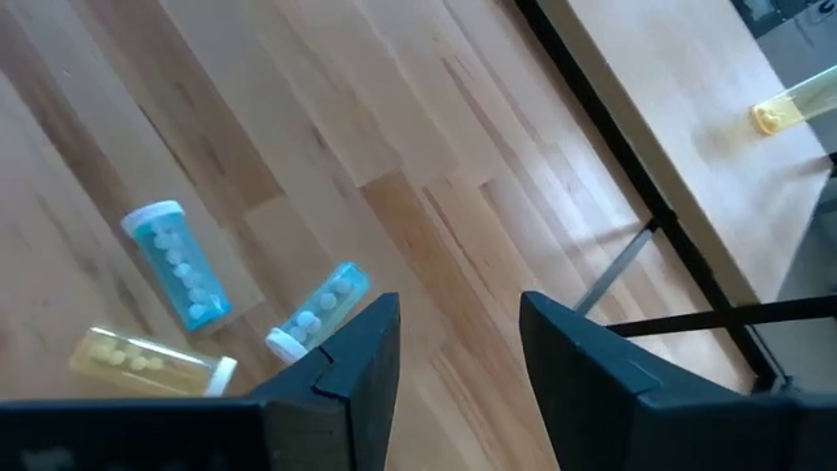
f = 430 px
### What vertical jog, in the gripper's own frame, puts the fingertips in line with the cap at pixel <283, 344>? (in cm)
7.3 down

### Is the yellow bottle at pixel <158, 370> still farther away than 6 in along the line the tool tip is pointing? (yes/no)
No

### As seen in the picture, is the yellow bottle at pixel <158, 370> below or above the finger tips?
Below

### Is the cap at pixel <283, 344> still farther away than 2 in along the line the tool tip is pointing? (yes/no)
Yes

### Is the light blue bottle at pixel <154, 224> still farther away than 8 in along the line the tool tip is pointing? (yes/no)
No

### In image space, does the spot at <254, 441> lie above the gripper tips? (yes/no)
No

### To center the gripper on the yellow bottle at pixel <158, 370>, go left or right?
left

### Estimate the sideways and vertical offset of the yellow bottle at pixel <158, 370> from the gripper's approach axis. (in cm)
14.1 to the left, then 7.7 down

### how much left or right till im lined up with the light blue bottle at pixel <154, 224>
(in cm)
14.8 to the left

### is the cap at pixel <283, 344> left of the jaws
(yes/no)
Yes

